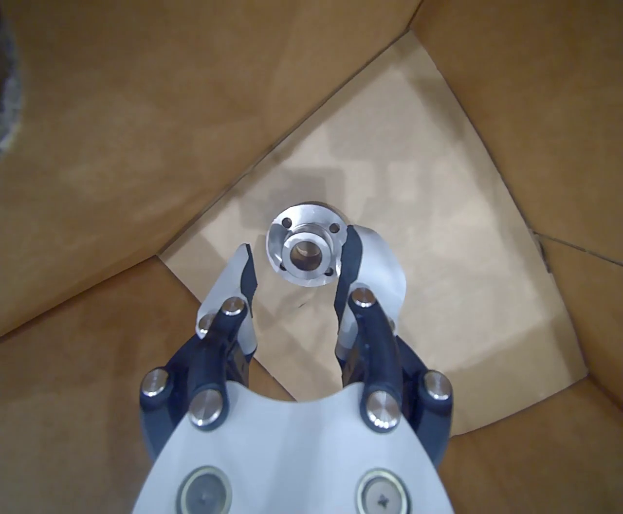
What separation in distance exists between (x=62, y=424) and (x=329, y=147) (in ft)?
0.610

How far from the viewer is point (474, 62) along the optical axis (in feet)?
0.291

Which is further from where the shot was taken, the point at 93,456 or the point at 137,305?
the point at 137,305

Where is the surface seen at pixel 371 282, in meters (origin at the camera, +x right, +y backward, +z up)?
(0.028, -0.092, -0.014)

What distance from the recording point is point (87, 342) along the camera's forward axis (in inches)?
4.43

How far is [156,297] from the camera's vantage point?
6.28 inches

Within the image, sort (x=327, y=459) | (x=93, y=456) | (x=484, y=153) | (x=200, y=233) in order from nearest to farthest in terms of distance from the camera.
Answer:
1. (x=327, y=459)
2. (x=93, y=456)
3. (x=484, y=153)
4. (x=200, y=233)

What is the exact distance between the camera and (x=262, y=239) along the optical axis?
161 mm

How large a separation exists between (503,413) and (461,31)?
27.7 centimetres

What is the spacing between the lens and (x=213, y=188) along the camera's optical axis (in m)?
0.129

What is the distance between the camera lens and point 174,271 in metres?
0.179

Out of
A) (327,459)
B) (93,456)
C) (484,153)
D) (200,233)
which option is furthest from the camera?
(200,233)

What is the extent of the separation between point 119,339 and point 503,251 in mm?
241

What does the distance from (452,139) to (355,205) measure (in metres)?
0.067

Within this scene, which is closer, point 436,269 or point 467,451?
point 436,269

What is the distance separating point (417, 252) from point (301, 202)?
0.275 ft

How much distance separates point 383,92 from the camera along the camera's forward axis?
125 mm

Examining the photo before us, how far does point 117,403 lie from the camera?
0.108 m

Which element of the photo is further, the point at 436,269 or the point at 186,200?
the point at 436,269

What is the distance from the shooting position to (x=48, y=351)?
0.097 m

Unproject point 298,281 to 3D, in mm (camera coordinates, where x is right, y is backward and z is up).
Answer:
(-2, -156, -23)

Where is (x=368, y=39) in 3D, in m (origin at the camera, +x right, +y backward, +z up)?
(0.028, -0.090, 0.086)

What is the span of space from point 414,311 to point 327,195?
0.104 m
